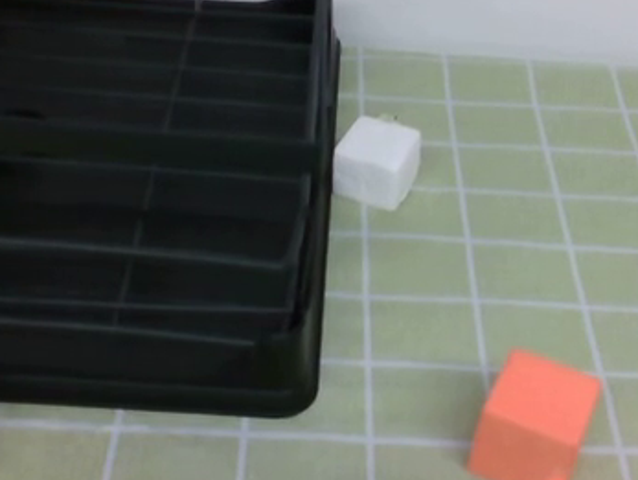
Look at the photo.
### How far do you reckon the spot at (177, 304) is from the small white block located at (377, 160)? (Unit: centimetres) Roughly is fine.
My estimate is 14 cm.

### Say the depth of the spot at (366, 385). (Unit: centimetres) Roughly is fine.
Around 47 cm.

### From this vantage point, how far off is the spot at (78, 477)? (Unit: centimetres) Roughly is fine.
That's 43 cm.

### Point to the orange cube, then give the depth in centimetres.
(535, 423), 41 cm

